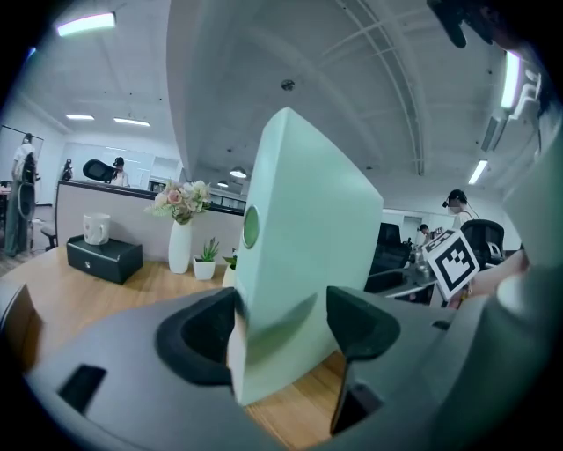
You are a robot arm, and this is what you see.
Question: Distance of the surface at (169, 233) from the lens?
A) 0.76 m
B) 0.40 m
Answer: B)

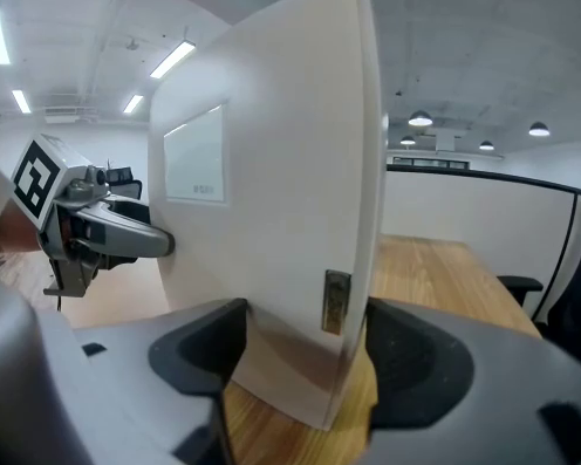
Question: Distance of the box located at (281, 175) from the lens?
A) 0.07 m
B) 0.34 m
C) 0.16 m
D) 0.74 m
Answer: A)

